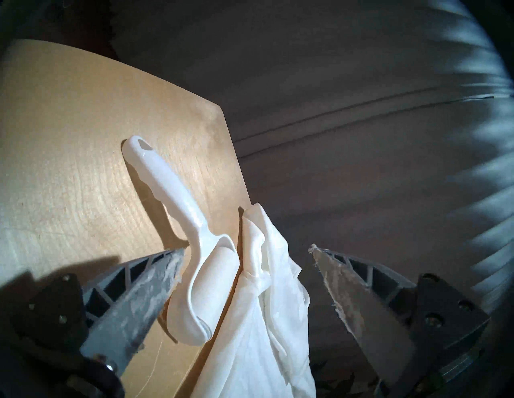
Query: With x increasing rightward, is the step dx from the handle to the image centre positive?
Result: yes
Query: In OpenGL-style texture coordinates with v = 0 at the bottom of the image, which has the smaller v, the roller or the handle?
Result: the roller
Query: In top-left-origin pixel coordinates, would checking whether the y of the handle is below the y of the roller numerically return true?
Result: yes
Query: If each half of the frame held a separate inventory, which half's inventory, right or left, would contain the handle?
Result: left
